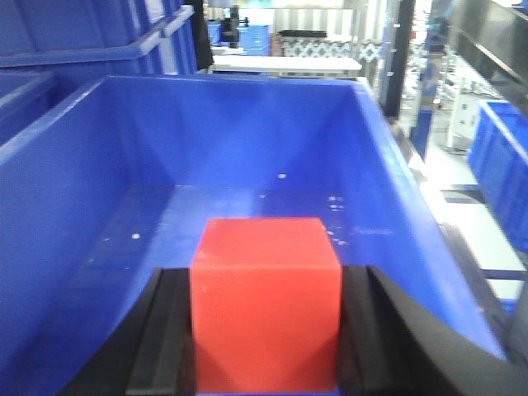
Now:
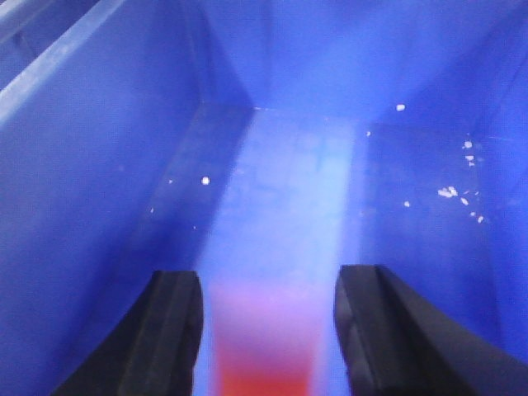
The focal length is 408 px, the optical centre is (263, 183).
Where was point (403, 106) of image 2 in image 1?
[283, 175]
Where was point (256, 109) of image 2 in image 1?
[176, 186]
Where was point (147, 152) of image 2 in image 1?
[89, 213]
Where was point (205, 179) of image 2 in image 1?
[136, 235]
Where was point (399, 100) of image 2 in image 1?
[280, 171]
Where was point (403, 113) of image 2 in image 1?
[284, 180]
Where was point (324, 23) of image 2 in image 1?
[220, 120]
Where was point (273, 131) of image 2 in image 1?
[190, 200]
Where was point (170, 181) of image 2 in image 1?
[106, 239]
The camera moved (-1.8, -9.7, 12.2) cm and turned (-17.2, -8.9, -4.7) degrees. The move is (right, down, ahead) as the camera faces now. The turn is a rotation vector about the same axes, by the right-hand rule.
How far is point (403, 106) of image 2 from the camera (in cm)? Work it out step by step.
Same point in image 1: (283, 175)
Lens distortion: small
Without the rotation = (283, 175) rotated by (17.2, 8.9, 4.7) degrees = (357, 51)
Shift in y = 51 − 106 = -55 px
Pixels from centre = 51 − 183 = -132 px
Depth = (focal length × move down − pixels from centre × move ahead) / shift = (408 × (-9.7) − (-132) × 12.2) / (-55) = (-3957.6 − (-1610.4)) / (-55) = -2347.2 / (-55) = 42.7 cm
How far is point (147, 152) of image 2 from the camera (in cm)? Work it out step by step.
Same point in image 1: (89, 213)
Lens distortion: small
Without the rotation = (89, 213) rotated by (17.2, 8.9, 4.7) degrees = (160, 79)
Shift in y = 79 − 152 = -73 px
Pixels from centre = 79 − 183 = -104 px
Depth = (focal length × move down − pixels from centre × move ahead) / shift = (408 × (-9.7) − (-104) × 12.2) / (-73) = (-3957.6 − (-1268.8)) / (-73) = -2688.8 / (-73) = 36.8 cm
